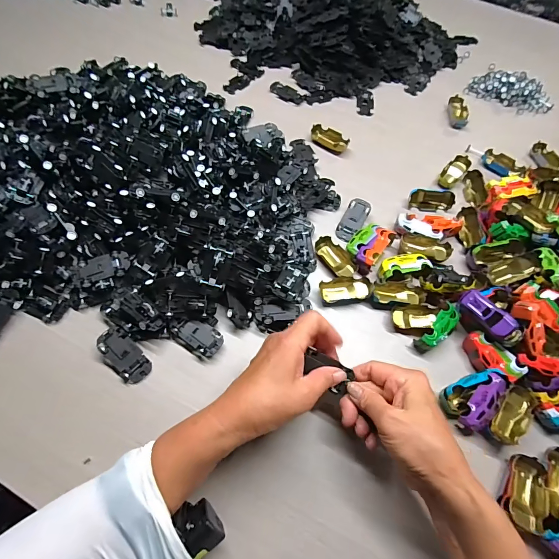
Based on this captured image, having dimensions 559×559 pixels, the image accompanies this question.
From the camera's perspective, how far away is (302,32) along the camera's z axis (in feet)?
2.06

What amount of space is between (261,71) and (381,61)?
22.3 cm

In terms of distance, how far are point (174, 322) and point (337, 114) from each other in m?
0.45

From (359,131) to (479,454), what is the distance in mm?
483

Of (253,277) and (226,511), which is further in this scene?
(253,277)

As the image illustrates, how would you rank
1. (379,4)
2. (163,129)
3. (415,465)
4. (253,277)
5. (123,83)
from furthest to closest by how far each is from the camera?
1. (379,4)
2. (123,83)
3. (163,129)
4. (253,277)
5. (415,465)

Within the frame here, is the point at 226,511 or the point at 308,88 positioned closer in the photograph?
the point at 226,511

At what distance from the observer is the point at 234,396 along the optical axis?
0.946 ft

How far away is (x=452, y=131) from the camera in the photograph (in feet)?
1.96

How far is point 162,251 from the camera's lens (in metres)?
0.39

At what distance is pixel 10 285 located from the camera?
39.9 centimetres

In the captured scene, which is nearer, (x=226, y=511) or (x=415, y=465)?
(x=415, y=465)

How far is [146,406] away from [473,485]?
0.30m

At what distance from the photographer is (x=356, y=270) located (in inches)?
17.14

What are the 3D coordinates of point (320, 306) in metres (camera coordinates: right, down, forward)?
(0.051, 0.034, 0.425)

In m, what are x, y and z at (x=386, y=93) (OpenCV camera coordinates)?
(0.195, -0.337, 0.625)

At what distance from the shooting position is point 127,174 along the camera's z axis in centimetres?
40.9

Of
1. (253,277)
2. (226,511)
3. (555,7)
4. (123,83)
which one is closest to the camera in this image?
(226,511)

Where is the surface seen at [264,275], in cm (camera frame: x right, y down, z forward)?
(-1.7, -0.5, 39.3)

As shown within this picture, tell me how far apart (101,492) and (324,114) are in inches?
23.40

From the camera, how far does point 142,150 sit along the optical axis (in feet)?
1.36

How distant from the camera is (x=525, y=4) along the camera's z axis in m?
1.55

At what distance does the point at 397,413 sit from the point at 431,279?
8.36 inches
